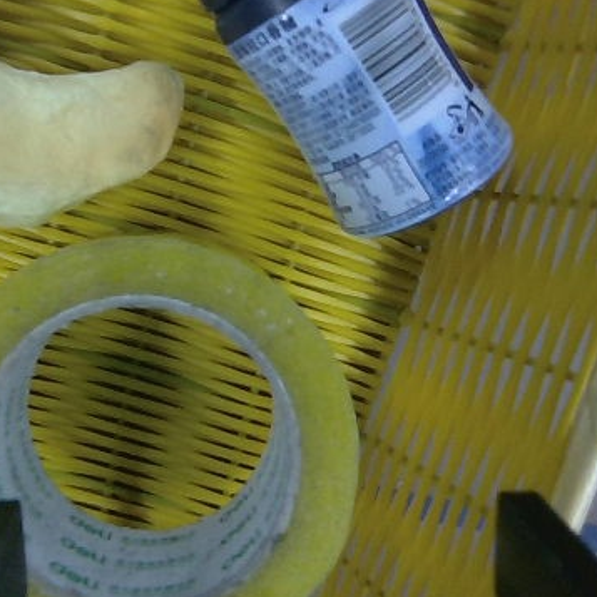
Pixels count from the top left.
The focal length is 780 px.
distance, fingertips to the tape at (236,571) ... 0.047 m
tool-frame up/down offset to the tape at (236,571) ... down by 0.033 m
